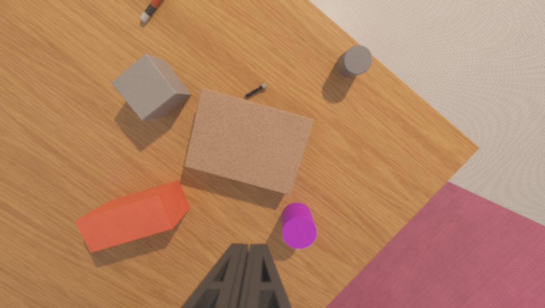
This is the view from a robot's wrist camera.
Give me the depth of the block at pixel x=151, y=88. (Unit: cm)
26.3 cm
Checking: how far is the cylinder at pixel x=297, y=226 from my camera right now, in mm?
296 mm
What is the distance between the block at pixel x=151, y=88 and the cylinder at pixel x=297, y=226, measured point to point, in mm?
220 mm
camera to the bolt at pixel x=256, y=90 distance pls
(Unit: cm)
30.3 cm
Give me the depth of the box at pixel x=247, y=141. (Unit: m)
0.286 m
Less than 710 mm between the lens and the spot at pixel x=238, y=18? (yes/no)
yes
